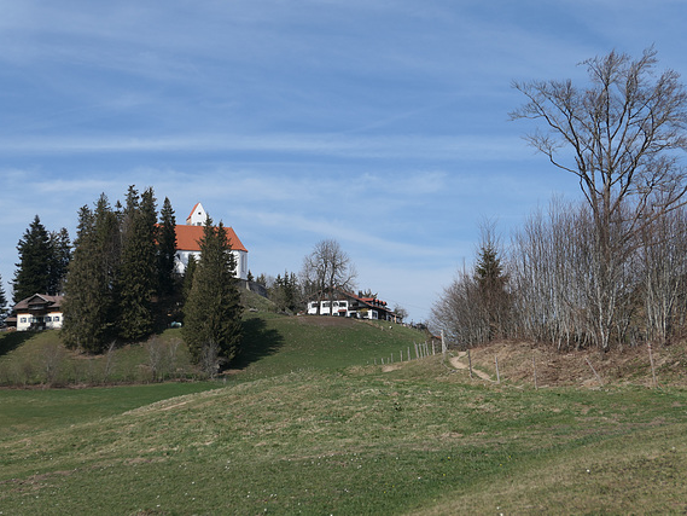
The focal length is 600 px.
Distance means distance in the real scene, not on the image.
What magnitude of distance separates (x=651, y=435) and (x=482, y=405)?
10175 millimetres

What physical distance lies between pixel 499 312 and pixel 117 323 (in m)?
51.0

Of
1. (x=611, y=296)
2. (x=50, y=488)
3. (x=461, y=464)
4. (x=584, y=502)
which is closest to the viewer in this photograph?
(x=584, y=502)

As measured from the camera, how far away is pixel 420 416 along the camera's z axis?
25175 millimetres

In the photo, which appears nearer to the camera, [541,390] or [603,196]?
[541,390]

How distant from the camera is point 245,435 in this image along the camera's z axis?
25823mm

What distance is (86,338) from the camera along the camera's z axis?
74.0 m

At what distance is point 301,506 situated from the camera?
1376 centimetres

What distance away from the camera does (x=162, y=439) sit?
27.3m

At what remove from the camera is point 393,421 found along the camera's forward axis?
2502 centimetres

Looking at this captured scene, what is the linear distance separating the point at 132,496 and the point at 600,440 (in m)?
13.4

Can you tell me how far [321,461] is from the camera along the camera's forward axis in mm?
18811

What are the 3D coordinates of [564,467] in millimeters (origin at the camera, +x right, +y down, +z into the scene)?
(5057, 4783, 13692)

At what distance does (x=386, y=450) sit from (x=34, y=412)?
36660 mm

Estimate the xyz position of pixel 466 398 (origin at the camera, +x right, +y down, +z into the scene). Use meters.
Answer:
(5.73, 6.52, 27.82)

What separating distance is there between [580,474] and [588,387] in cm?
1759

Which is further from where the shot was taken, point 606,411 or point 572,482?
point 606,411

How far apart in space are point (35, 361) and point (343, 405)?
5304 cm

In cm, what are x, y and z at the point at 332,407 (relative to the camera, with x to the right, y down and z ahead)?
(-53, 723, 2887)

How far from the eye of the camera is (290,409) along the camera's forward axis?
3012 cm

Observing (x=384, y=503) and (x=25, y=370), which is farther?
(x=25, y=370)

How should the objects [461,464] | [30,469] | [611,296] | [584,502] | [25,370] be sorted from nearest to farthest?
1. [584,502]
2. [461,464]
3. [30,469]
4. [611,296]
5. [25,370]

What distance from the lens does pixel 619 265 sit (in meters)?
36.2
